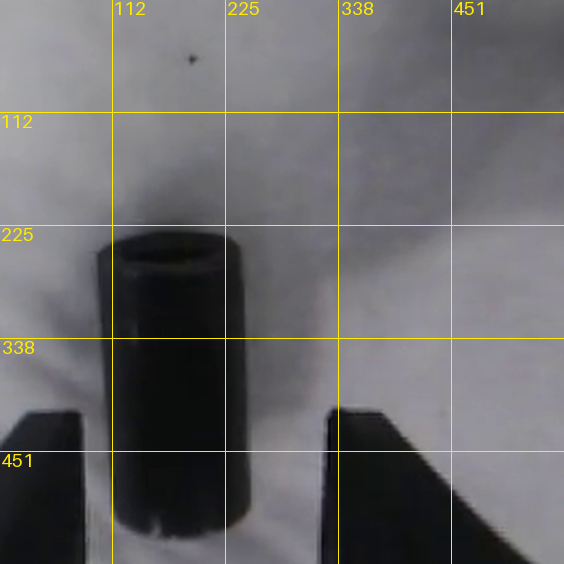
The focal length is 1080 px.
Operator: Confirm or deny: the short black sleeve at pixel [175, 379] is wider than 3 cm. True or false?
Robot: False.
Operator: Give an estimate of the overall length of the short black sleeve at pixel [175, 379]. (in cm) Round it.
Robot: 4
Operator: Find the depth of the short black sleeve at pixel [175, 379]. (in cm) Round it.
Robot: 13
